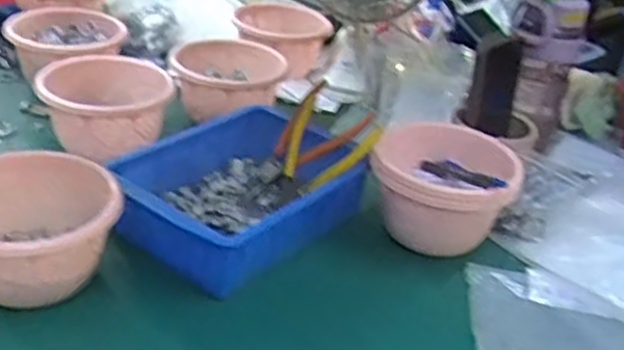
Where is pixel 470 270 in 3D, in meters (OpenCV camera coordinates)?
(0.165, 0.099, 0.743)

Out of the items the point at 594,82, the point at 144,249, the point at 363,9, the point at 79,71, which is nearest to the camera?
the point at 144,249

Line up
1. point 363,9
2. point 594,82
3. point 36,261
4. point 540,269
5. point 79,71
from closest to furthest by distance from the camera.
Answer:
point 36,261 < point 540,269 < point 79,71 < point 363,9 < point 594,82

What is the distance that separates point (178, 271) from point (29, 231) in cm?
15.0

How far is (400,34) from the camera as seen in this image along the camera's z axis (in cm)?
108.5

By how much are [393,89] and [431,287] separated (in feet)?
1.32

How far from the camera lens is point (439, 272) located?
2.452ft

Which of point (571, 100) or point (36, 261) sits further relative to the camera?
point (571, 100)

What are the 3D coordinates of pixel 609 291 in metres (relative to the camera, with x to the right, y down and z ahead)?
(0.298, 0.117, 0.716)

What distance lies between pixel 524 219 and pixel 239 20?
559 mm

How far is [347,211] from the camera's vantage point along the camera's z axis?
0.76 meters

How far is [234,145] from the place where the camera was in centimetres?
85.5

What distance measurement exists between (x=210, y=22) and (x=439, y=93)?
540 millimetres

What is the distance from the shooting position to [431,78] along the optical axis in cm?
104.5

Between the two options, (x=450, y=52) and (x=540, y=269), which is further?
(x=450, y=52)

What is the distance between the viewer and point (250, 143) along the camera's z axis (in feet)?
2.88

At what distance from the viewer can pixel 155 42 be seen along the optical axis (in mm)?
1132

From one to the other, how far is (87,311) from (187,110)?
1.220ft

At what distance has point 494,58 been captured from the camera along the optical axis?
2.771ft

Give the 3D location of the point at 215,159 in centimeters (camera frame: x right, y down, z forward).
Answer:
(-11.3, -1.8, 83.8)

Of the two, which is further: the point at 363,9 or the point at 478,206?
the point at 363,9

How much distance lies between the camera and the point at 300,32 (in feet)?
4.08

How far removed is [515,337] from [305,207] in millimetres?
238
